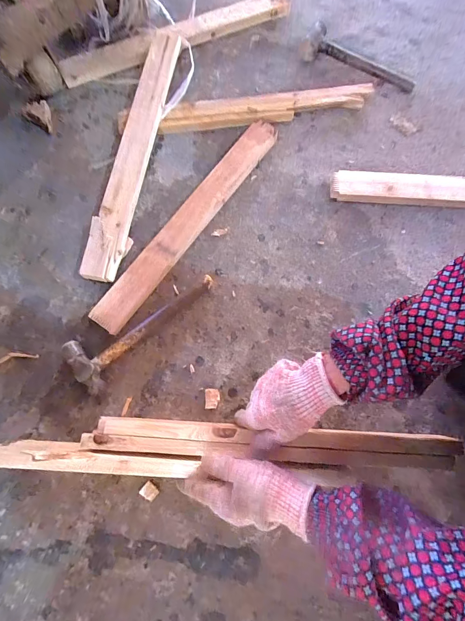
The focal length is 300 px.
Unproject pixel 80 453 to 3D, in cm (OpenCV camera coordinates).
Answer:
(-19.8, 18.8, 39.4)

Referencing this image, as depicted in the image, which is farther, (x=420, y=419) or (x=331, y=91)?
(x=331, y=91)

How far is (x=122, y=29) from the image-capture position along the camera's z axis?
24.55 inches

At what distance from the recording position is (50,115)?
591 millimetres

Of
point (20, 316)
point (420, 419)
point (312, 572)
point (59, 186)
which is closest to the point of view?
point (312, 572)

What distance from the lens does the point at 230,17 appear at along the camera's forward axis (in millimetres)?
642

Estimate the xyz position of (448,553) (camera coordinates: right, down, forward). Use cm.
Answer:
(17.4, 19.7, 23.1)

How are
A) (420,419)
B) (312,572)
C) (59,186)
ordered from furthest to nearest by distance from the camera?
(59,186) > (420,419) > (312,572)

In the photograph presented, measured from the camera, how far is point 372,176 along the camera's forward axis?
534 mm

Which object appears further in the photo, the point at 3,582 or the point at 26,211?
the point at 26,211

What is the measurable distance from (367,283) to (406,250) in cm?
9.5

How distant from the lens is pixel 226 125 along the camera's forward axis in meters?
0.585

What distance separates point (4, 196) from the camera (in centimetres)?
55.6

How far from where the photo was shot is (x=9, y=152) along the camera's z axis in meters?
0.588

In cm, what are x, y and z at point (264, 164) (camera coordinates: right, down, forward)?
(6.1, -26.6, 57.0)

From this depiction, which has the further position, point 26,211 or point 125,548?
point 26,211

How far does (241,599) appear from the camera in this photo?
1.250ft

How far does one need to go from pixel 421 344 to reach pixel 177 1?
85.8 centimetres

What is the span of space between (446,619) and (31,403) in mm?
533

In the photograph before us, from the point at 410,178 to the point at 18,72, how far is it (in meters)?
0.676

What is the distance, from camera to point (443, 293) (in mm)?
302

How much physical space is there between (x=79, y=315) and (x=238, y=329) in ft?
0.851

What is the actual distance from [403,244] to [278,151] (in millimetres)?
283
